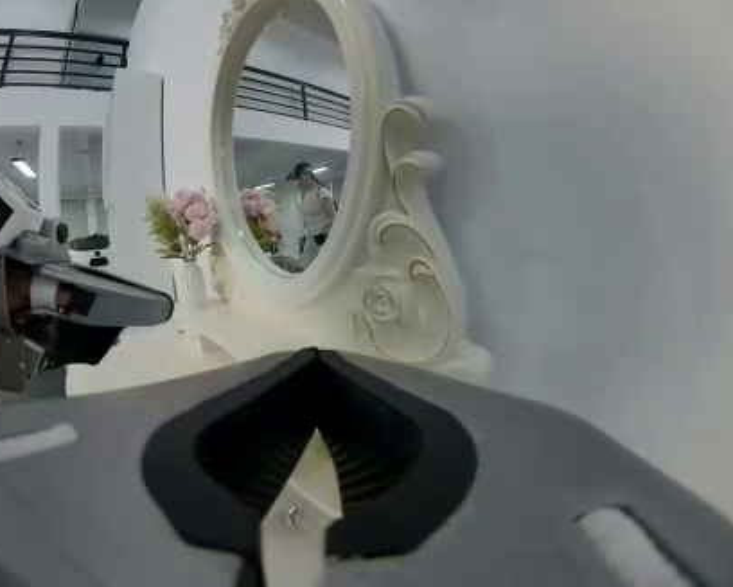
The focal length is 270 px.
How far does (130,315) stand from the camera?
0.527 feet

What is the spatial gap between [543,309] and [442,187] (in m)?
0.174

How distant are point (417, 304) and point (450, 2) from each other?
0.365 m

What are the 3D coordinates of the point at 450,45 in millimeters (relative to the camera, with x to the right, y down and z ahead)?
(111, -274, 232)

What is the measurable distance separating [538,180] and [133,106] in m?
1.712

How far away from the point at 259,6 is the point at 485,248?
1.999 ft

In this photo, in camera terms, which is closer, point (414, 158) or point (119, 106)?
point (414, 158)

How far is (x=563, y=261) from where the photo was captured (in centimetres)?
25.8

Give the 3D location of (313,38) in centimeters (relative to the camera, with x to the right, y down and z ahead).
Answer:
(-7.4, -42.3, 32.4)

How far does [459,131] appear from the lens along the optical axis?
26.8cm

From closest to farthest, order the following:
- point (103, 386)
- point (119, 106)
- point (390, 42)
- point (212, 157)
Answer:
1. point (390, 42)
2. point (103, 386)
3. point (212, 157)
4. point (119, 106)

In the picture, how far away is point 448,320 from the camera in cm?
30.3

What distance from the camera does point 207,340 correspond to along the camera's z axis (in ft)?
1.942

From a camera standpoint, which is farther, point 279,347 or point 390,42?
point 279,347

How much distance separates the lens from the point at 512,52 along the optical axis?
0.675 feet

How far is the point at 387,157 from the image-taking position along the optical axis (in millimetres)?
284

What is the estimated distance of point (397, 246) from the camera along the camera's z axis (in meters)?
0.319
